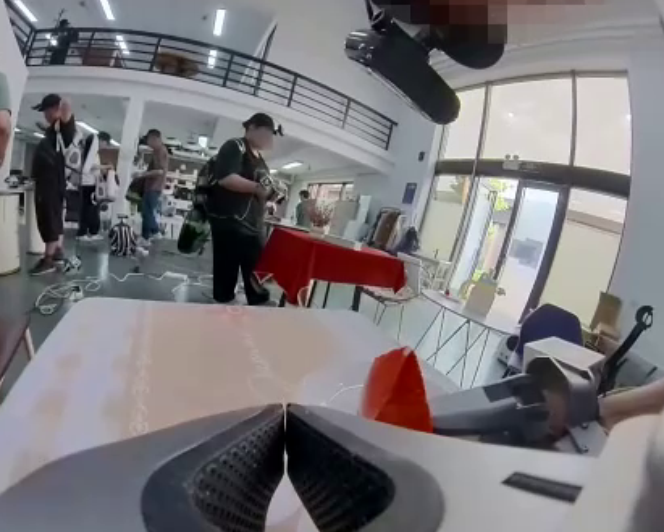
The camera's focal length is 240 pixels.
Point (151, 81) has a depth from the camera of 2.79 m.
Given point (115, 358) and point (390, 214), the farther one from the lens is point (390, 214).
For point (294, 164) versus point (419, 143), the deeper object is point (294, 164).
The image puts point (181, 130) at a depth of 4.01 m.
